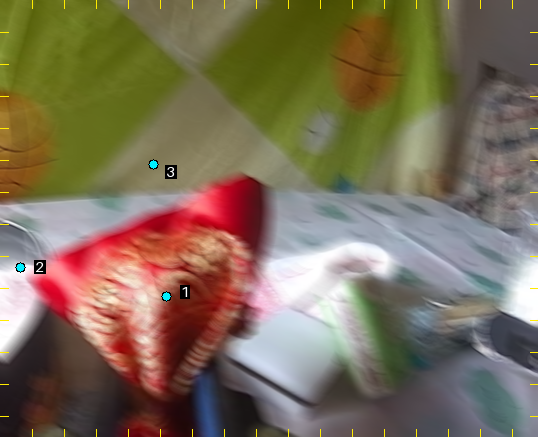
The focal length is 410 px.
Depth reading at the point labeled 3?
About 51.4 cm.
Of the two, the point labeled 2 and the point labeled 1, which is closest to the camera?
The point labeled 1.
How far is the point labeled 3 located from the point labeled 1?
About 44.0 cm.
